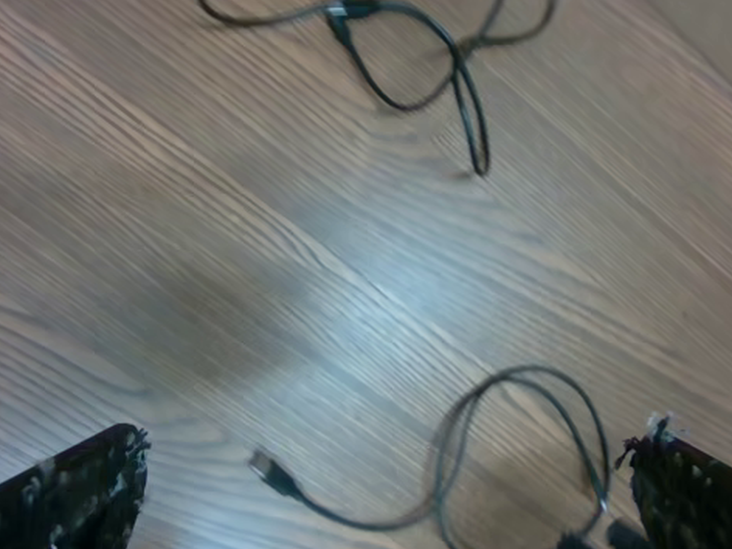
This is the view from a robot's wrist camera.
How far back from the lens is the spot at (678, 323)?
0.47 metres.
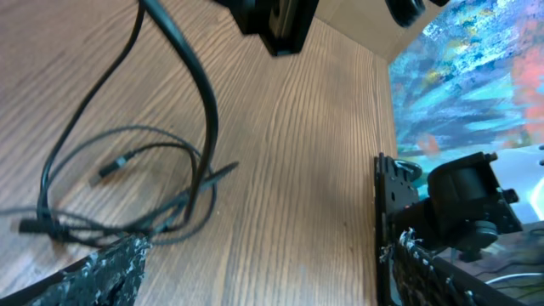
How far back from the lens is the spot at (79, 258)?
0.24 metres.
